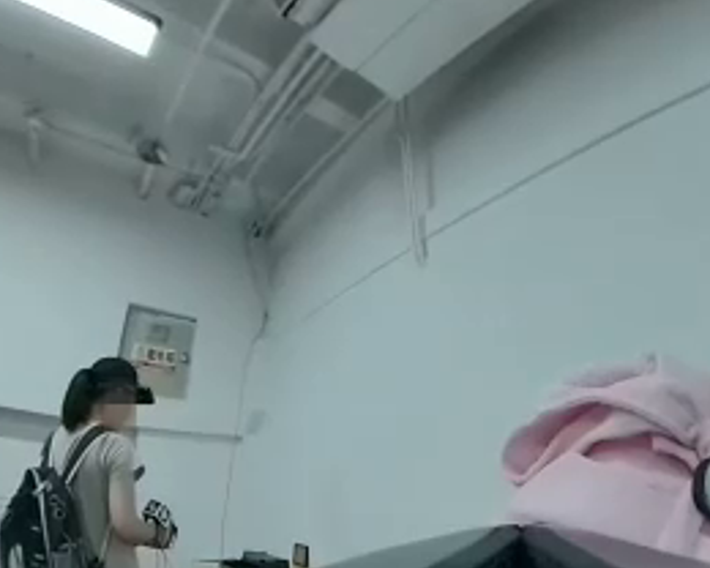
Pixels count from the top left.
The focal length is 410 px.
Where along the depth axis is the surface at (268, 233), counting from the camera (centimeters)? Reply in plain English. In camera coordinates, the surface at (268, 233) has a depth of 345.2 centimeters.
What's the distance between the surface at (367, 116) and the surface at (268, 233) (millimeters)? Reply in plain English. The 3D distance between the surface at (367, 116) and the surface at (268, 233) comes to 1390 millimeters.
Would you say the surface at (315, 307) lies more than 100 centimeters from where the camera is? yes
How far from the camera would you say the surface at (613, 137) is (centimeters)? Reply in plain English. The surface at (613, 137) appears at a camera distance of 112.2 centimeters.
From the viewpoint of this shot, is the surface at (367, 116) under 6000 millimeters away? yes
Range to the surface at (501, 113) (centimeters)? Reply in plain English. The surface at (501, 113) lies at roughly 164.8 centimeters from the camera.
